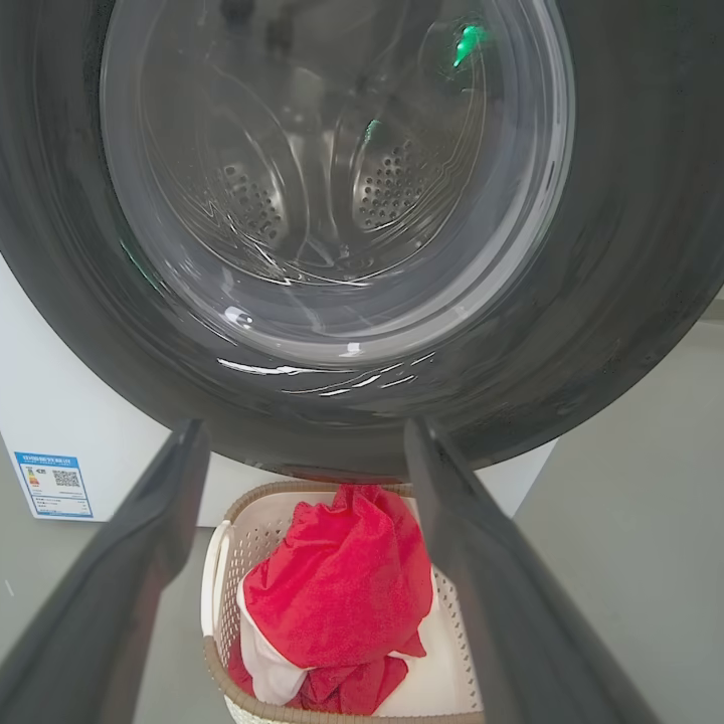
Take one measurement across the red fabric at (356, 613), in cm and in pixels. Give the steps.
Physical size ≈ 22.7 cm
Edge pixels: (299, 503), (395, 687)
Apparent size = sqrt((395 - 299)^2 + (687 - 503)^2) = 208 px
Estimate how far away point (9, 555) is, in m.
0.582
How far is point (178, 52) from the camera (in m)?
0.348
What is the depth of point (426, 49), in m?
0.356
